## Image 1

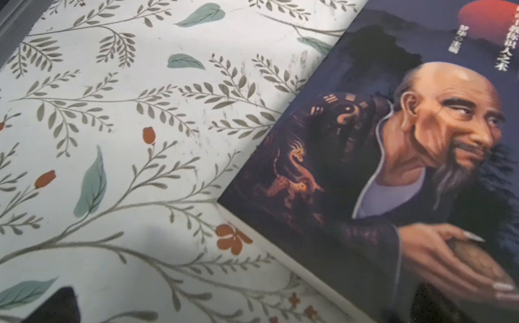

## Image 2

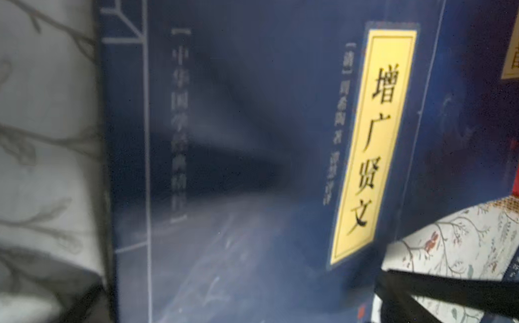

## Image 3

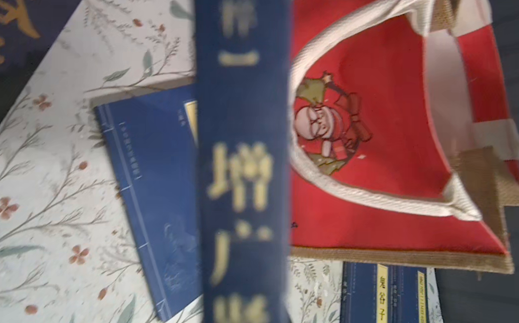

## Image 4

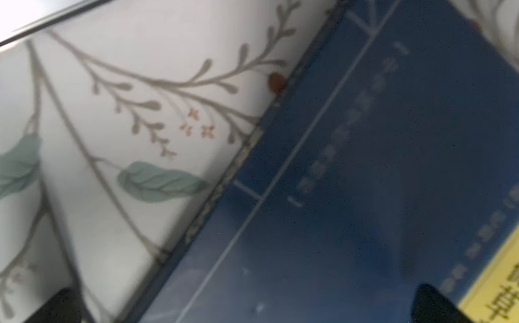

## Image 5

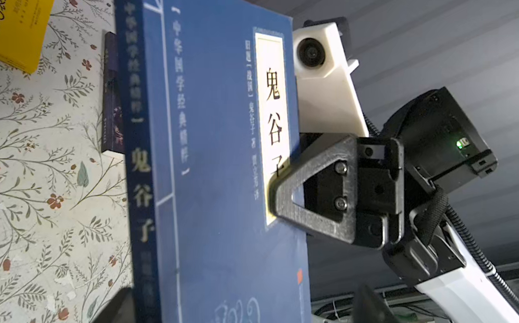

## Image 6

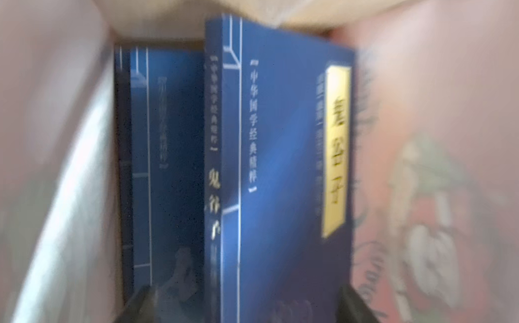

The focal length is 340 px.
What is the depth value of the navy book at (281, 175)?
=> ~145 mm
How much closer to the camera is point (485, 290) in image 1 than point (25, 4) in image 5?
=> 288 mm
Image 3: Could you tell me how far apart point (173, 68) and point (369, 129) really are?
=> ~202 mm
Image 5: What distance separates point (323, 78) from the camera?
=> ~218 mm
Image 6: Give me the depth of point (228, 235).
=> ~120 mm
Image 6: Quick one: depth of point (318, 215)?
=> ~180 mm
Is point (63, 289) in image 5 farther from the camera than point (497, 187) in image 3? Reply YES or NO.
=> YES
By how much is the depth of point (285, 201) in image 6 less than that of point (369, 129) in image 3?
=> 159 mm
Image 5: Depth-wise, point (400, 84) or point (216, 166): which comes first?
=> point (216, 166)
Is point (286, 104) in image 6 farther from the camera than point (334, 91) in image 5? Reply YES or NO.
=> NO
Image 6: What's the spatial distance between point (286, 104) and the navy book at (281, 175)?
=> ~28 mm
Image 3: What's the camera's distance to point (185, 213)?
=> ~329 mm
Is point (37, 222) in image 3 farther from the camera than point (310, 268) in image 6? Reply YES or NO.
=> YES
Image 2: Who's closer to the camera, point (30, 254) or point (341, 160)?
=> point (30, 254)
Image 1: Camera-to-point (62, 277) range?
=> ~136 mm
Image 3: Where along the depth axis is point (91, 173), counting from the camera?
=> ~276 mm
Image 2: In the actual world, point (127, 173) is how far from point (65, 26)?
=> ~35 mm
